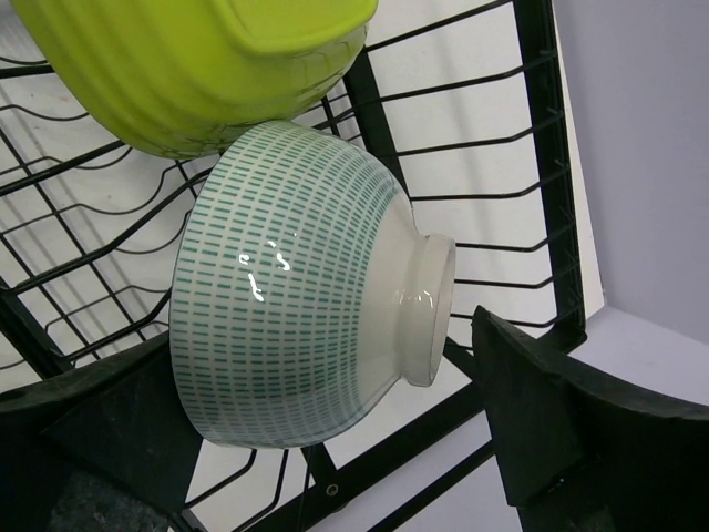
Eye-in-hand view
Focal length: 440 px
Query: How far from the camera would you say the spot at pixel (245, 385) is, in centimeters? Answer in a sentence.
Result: Along the camera's viewing axis, the spot at pixel (245, 385) is 10.7 centimeters out.
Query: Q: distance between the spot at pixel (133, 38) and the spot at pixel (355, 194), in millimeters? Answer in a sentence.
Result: The direct distance between the spot at pixel (133, 38) and the spot at pixel (355, 194) works out to 64 millimeters.
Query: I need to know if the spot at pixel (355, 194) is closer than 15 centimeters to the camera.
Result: yes
